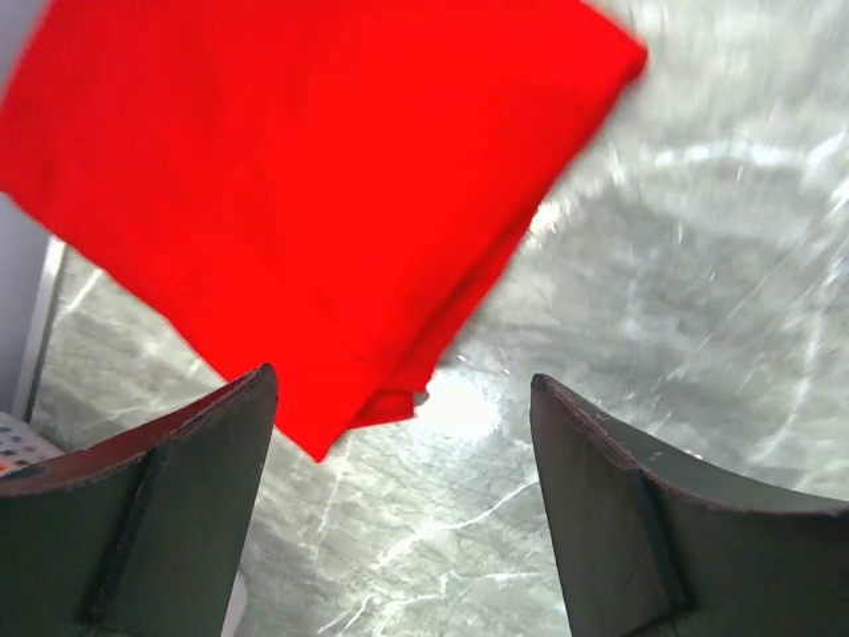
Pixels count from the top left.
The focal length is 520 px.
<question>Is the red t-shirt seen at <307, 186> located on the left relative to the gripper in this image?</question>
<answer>Yes</answer>
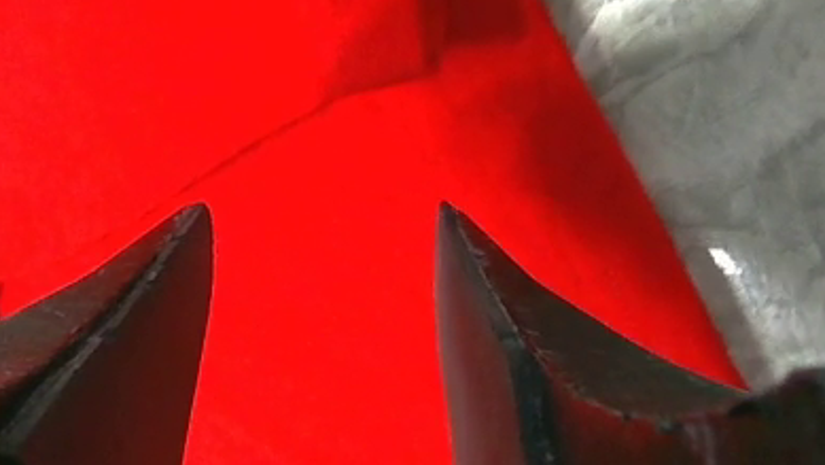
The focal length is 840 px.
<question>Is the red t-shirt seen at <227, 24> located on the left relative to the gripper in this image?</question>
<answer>Yes</answer>
